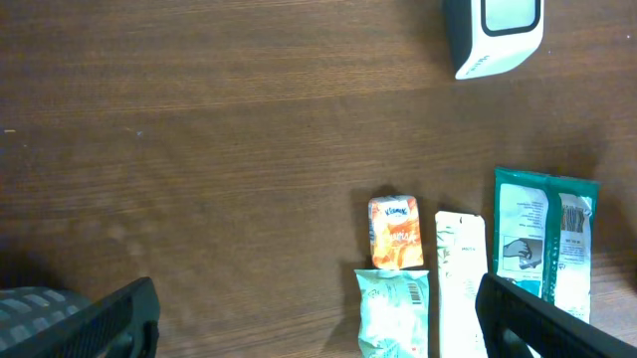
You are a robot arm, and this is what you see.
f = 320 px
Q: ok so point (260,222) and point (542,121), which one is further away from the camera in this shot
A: point (542,121)
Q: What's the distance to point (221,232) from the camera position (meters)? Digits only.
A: 0.354
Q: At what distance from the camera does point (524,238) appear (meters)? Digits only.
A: 0.377
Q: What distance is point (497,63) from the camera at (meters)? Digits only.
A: 0.382
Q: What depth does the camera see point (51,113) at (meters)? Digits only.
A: 0.343
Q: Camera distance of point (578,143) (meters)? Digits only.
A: 0.426
